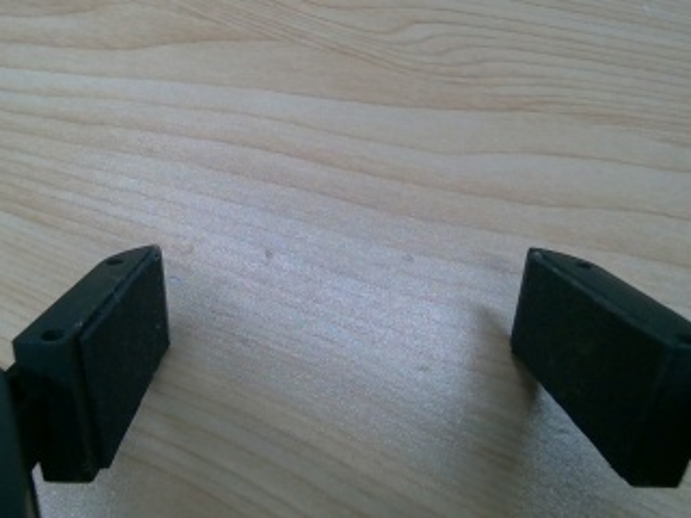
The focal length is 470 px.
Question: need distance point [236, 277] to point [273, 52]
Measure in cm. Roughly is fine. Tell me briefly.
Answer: The distance from point [236, 277] to point [273, 52] is 8 centimetres.

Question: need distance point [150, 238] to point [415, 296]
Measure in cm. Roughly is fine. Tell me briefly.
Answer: The distance from point [150, 238] to point [415, 296] is 6 centimetres.

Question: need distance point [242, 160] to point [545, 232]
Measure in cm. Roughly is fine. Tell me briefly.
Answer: The distance from point [242, 160] to point [545, 232] is 8 centimetres.

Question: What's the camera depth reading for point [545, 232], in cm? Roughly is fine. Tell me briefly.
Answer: Relative to the camera, point [545, 232] sits at a depth of 12 centimetres.

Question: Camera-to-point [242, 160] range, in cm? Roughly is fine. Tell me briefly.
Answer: The camera is separated from point [242, 160] by 12 centimetres.

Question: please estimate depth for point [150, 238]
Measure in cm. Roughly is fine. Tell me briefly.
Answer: The camera is separated from point [150, 238] by 11 centimetres.

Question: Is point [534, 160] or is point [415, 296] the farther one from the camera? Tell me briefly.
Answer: Of point [534, 160] and point [415, 296], the camera is farther from point [534, 160].

